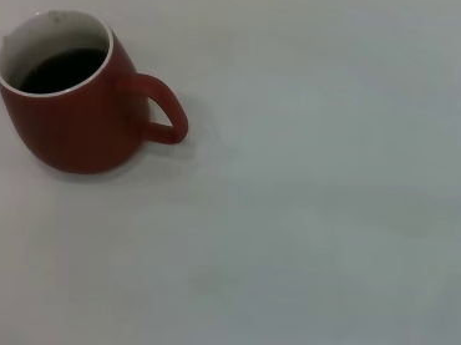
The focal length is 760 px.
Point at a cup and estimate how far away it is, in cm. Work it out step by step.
Position in the image: (75, 120)
Endpoints: (14, 125), (132, 66)
Span in the image = √((132 - 14)² + (125 - 66)²) = 132 px
True span ≈ 9.4 cm
Depth = focal length · true span / span in the image = 760 · 9.4 / 132 = 54.1 cm
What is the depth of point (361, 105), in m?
0.611
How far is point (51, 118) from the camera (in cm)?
51.6
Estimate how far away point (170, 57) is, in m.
0.633
